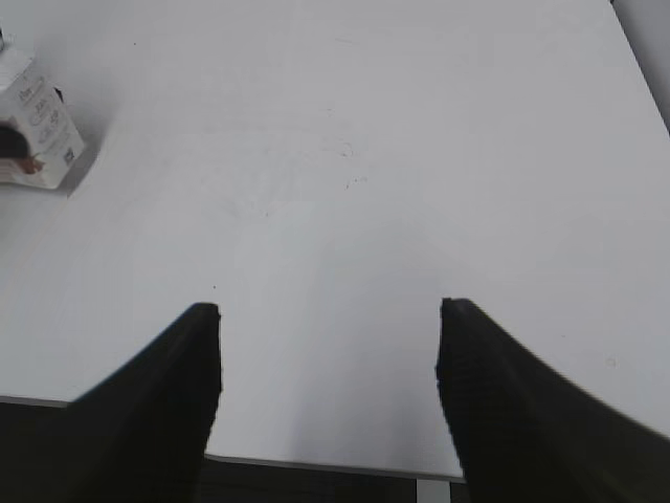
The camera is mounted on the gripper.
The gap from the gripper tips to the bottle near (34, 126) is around 351 millimetres.
